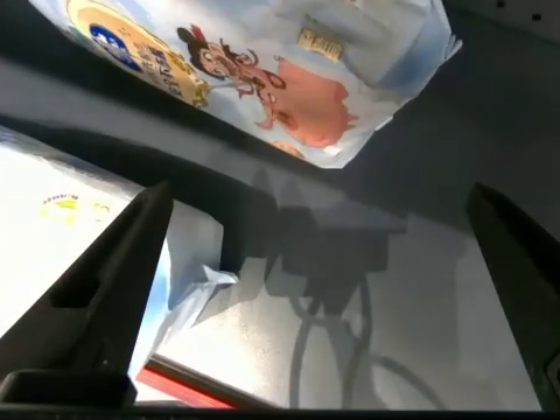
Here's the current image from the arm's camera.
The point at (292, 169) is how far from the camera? I'd say 24.8 centimeters.
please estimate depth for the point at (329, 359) Depth: 22.9 centimeters.
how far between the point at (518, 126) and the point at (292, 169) It's about 15.9 centimeters.
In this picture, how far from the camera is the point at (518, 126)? 25.7 centimeters.
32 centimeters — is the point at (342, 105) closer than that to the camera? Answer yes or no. Yes.
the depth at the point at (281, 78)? That's 16.4 centimeters.
